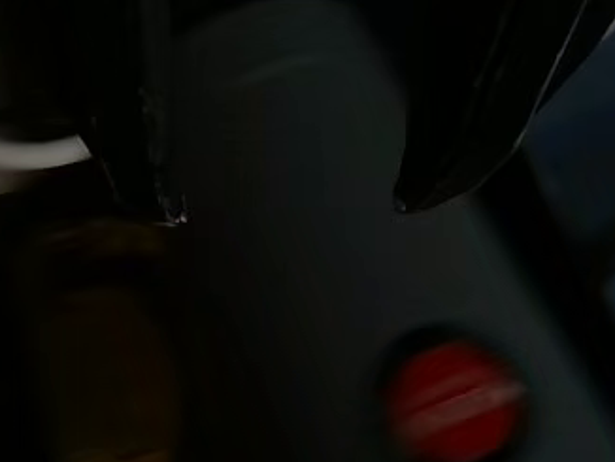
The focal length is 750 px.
For this image, determine the depth of the spot at pixel column 485, row 423. Report lengths in cm. 21.4 cm.
Depth to the red button near column 451, row 406, please. Report lengths in cm. 21.4 cm.
I want the one farther from the camera, the spot at pixel column 148, row 125 or the tall grey canister near column 374, row 413. The tall grey canister near column 374, row 413.
Depth estimate for the spot at pixel column 355, row 276, please. Report lengths in cm. 23.4 cm.
